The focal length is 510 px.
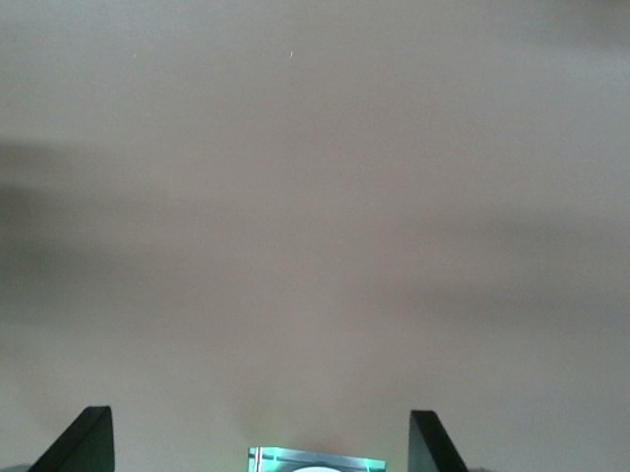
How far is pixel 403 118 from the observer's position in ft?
1.840

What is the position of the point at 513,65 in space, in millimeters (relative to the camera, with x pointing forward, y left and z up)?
(540, -210, 180)

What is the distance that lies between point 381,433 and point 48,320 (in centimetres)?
47.6

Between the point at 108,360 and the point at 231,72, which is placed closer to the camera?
the point at 231,72

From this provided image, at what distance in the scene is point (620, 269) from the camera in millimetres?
606

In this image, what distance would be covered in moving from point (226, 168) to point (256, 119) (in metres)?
0.068

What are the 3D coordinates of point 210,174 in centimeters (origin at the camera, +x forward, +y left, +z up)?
(58.9, 12.2, 7.3)

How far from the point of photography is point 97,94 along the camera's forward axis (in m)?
0.565

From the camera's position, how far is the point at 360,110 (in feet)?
1.837

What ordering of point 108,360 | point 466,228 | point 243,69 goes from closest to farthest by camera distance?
point 243,69 → point 466,228 → point 108,360

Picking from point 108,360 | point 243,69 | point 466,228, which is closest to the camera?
point 243,69

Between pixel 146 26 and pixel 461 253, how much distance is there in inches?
17.31

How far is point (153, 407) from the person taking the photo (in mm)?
696

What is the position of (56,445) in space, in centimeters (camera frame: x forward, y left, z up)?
(12.3, 6.5, -5.2)

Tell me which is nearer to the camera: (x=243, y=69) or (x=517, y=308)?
(x=243, y=69)

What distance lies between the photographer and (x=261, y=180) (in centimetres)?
58.9

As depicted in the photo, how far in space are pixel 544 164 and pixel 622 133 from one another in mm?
86

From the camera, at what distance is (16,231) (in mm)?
622

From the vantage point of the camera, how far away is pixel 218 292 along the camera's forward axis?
0.637 meters

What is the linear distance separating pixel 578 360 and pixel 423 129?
359mm

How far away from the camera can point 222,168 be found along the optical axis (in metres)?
0.587

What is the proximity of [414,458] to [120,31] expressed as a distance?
1.795 feet

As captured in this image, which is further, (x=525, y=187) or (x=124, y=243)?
(x=124, y=243)
